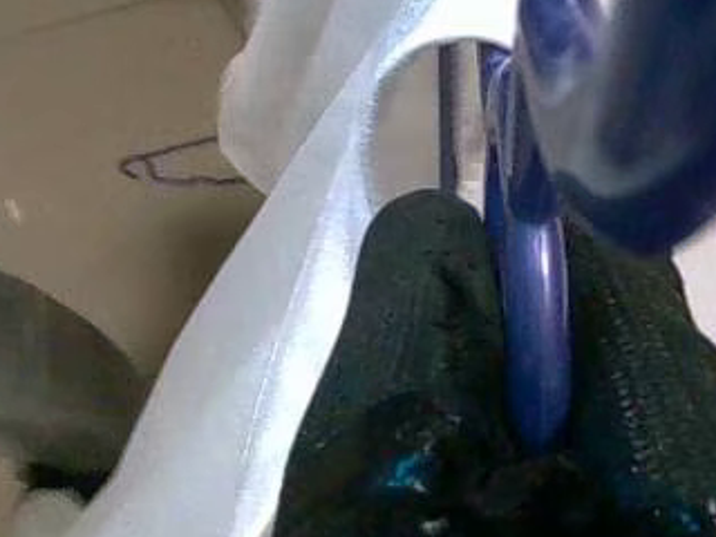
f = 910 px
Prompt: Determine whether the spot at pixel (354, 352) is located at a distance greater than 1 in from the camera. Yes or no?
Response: Yes.

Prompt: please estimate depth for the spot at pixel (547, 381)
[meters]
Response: 0.066 m, roughly.

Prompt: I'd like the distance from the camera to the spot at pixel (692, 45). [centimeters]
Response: That's 6.2 cm.

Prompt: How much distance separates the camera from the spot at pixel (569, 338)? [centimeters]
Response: Approximately 6.8 cm.

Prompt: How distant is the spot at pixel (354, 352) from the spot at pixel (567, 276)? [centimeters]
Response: Just about 1.8 cm.

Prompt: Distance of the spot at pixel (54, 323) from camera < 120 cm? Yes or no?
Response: Yes.

